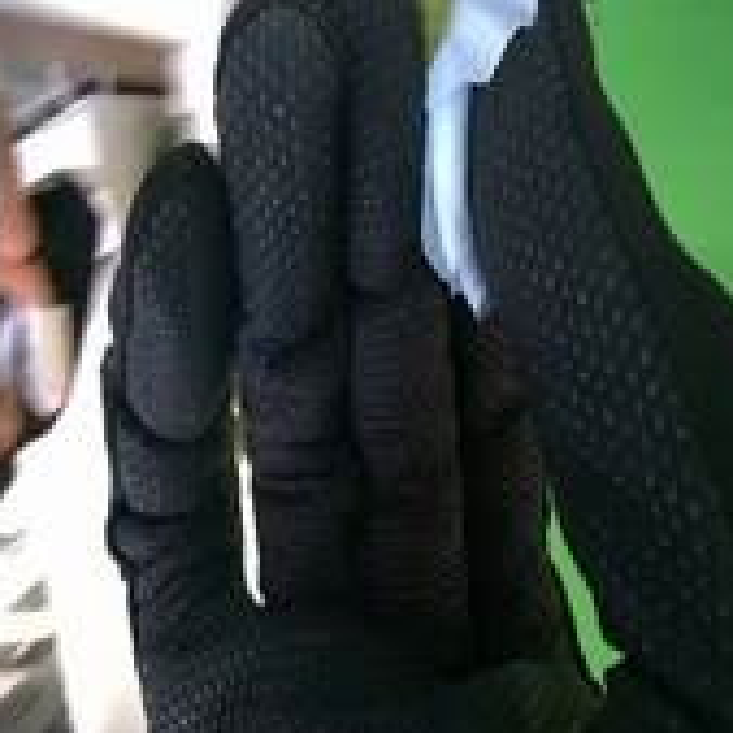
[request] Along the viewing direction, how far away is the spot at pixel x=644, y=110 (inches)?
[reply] approximately 41.4 in
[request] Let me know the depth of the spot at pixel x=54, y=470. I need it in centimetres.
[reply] approximately 316.9 cm
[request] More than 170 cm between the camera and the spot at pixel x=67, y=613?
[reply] yes
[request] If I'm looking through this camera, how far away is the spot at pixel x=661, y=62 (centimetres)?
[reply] approximately 102.3 cm
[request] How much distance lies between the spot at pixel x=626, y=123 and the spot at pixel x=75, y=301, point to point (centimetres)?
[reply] approximately 200.3 cm
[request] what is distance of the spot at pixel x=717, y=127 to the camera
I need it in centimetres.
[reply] approximately 100.5 cm
